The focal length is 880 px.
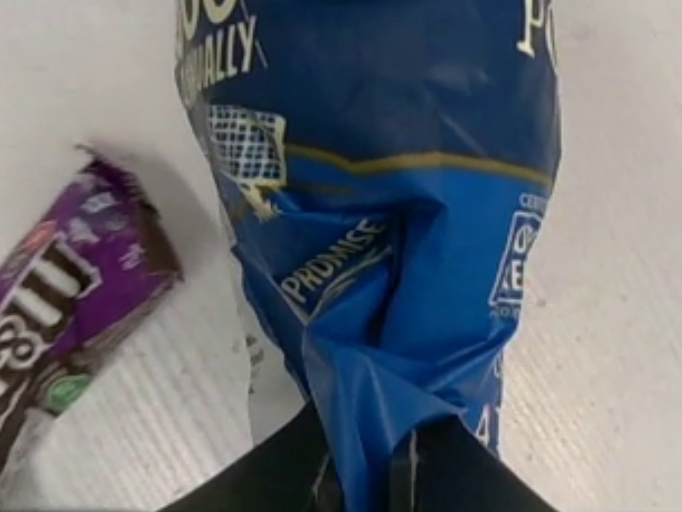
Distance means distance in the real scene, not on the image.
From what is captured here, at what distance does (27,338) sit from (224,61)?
0.165 m

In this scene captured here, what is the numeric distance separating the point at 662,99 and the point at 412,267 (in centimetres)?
21.0

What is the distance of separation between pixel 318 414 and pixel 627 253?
0.199 meters

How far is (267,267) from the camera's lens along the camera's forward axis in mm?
117

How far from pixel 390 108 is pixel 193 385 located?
19.7cm

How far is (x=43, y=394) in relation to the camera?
0.262 meters

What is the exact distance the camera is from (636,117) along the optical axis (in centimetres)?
28.3

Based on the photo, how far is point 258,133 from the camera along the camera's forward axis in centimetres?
10.7

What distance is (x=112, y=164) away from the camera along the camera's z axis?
0.264 m

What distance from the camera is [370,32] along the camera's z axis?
3.93 inches

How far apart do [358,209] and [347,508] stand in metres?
0.037

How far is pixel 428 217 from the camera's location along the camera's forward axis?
103 millimetres

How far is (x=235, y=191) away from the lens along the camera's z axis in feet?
0.373

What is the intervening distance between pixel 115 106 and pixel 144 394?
91mm

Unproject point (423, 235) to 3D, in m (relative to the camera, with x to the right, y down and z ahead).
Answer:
(0.010, -0.002, 0.104)

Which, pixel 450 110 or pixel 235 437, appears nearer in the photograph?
pixel 450 110

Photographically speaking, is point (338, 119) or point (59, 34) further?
point (59, 34)

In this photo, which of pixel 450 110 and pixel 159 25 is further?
pixel 159 25

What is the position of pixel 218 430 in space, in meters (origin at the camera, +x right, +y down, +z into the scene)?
(-0.038, 0.055, 0.282)

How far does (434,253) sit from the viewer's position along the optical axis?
10.5 cm

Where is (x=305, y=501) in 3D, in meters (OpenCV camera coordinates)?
(-0.003, 0.023, 0.083)
